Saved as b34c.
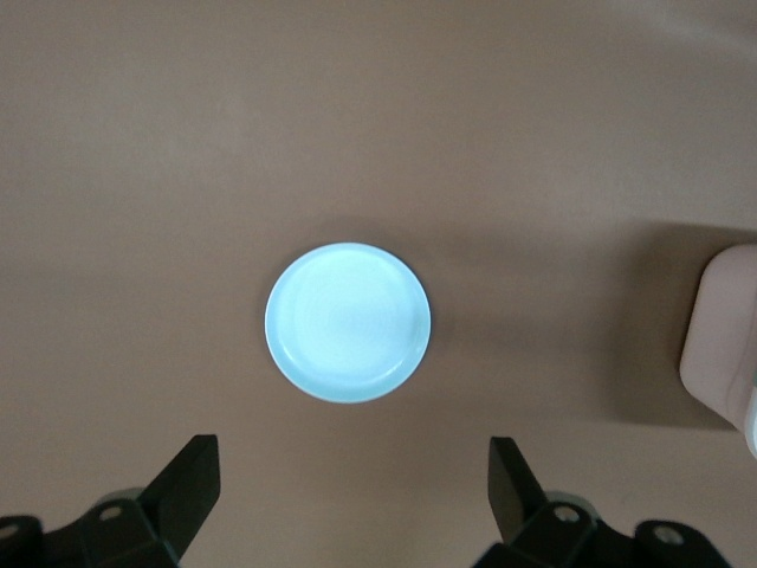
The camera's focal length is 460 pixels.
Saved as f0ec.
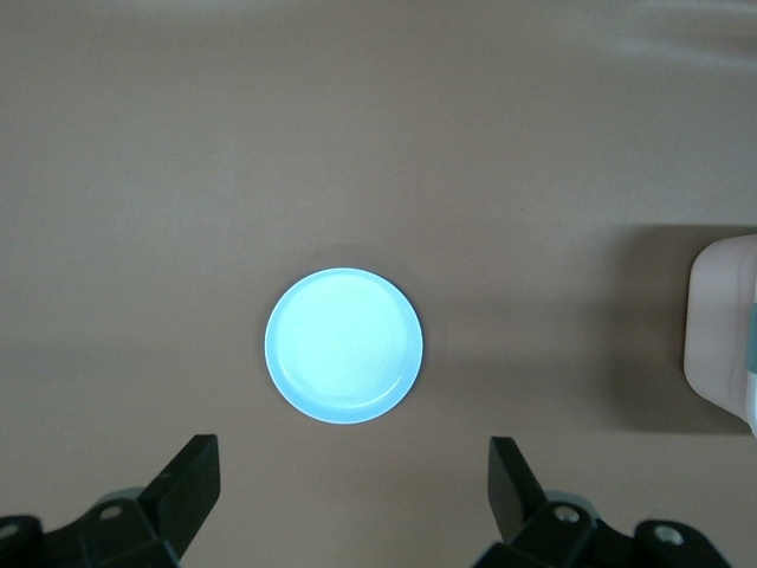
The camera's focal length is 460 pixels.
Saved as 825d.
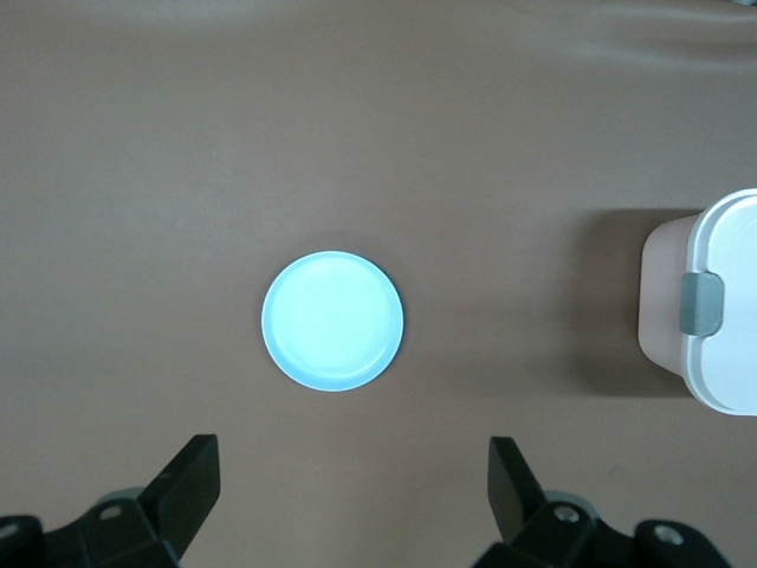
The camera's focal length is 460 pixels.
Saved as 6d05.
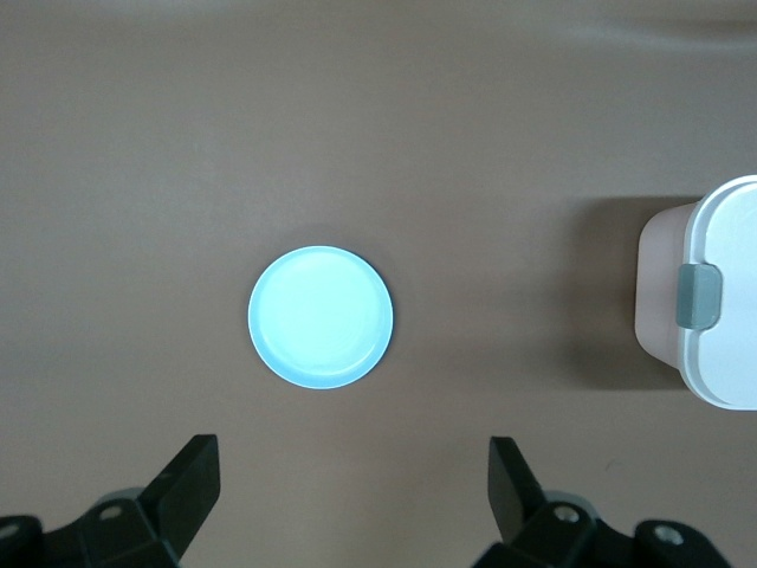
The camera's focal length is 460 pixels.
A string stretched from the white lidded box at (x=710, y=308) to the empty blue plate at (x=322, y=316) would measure 43.1 centimetres.
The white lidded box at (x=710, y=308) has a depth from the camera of 45.1 centimetres.
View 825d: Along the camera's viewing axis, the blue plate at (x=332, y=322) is 61.5 centimetres out.
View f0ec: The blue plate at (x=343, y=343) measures 18.6 centimetres across.
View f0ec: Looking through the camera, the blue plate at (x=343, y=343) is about 55.1 centimetres away.
